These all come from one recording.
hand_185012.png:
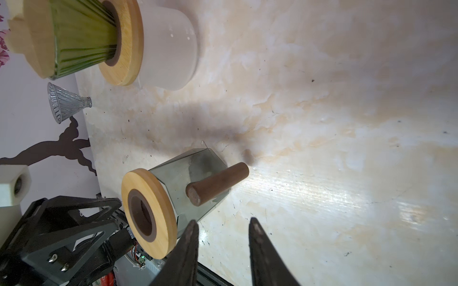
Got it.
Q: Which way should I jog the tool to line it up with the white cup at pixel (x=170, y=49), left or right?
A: It's left for the white cup at pixel (x=170, y=49).
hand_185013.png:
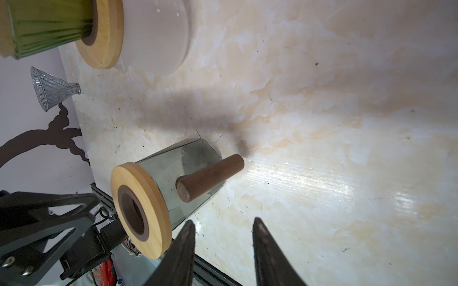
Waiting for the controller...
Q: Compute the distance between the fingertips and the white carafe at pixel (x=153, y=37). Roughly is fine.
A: That's about 18 centimeters.
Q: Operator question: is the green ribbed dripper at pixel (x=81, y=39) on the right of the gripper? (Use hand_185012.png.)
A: no
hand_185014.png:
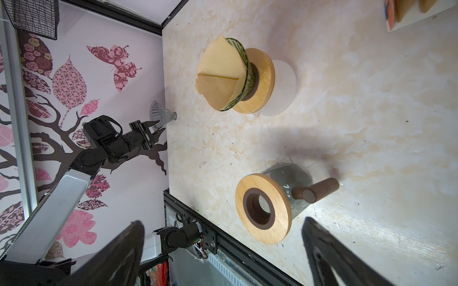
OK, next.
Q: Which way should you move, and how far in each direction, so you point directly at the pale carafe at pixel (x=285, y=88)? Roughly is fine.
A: The move is 11 centimeters to the right and 3 centimeters up.
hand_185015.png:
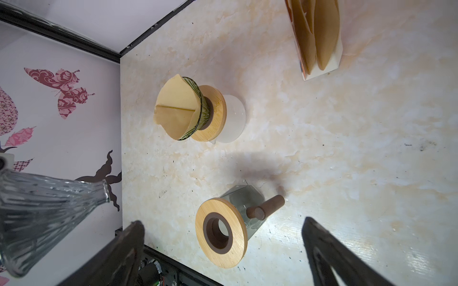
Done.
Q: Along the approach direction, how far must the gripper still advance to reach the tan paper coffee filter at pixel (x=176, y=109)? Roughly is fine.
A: 22 centimeters from the fingertips.
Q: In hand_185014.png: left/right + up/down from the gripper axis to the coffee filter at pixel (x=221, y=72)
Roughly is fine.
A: The offset is 0 centimeters to the right and 6 centimeters up.
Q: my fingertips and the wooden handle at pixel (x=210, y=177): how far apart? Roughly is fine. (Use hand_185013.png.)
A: About 6 centimeters straight-line.
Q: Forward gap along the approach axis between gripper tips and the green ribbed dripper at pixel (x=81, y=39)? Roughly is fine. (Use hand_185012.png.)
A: 9 centimeters ahead.
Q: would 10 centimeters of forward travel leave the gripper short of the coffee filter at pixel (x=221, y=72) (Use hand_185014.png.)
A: yes
